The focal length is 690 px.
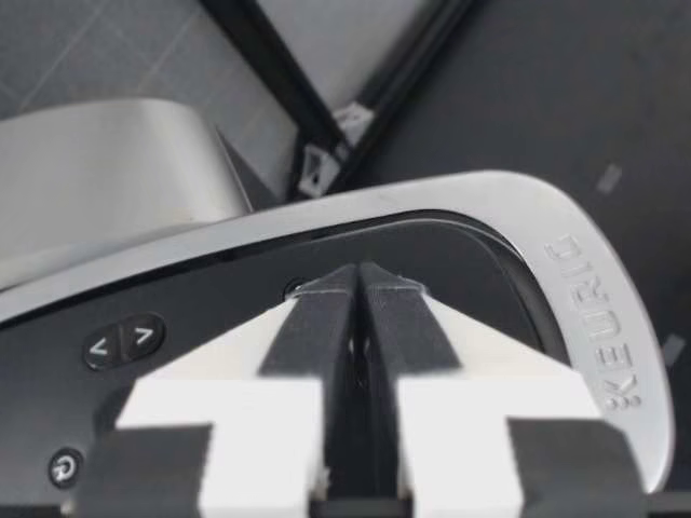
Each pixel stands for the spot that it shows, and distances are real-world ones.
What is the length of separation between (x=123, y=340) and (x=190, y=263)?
0.025 meters

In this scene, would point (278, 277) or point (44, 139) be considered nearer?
point (278, 277)

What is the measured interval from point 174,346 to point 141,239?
0.040 meters

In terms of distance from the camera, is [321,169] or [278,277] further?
[321,169]

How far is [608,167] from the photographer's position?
46.2 centimetres

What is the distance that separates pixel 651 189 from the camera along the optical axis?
450mm

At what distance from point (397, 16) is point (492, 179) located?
0.353 metres

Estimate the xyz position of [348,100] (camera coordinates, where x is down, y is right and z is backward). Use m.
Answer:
(-0.110, -0.013, -0.490)

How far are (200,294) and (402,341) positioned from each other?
101 millimetres

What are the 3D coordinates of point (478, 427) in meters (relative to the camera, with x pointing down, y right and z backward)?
(0.016, 0.010, -0.062)

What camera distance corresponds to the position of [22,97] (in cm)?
30.0

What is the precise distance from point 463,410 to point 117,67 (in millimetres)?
313

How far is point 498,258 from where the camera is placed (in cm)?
16.8

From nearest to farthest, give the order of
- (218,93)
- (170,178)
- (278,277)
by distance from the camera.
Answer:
(278,277) < (170,178) < (218,93)

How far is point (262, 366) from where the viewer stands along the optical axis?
0.242ft

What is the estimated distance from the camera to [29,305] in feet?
0.610

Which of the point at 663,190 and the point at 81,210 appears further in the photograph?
the point at 663,190

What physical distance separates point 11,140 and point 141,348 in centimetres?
9.5

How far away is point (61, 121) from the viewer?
21.9 cm

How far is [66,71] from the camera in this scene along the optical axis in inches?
12.21

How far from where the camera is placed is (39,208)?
0.671 ft

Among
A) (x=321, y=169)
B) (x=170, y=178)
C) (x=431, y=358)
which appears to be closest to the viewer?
(x=431, y=358)

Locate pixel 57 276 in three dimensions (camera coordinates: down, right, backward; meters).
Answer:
(0.006, -0.084, -0.187)
